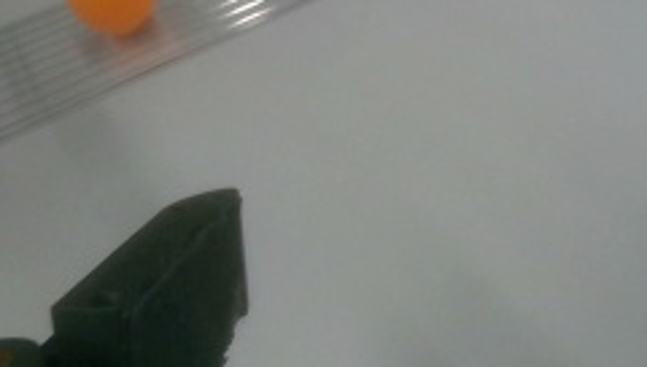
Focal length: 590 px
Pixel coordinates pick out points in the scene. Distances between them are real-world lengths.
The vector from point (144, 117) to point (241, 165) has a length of 5.9 cm.
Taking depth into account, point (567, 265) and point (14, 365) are 17.4 cm apart.
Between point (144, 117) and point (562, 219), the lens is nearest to point (562, 219).
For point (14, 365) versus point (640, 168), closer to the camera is point (14, 365).
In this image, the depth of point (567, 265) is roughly 19.5 cm.
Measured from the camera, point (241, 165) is 25.1 cm away.
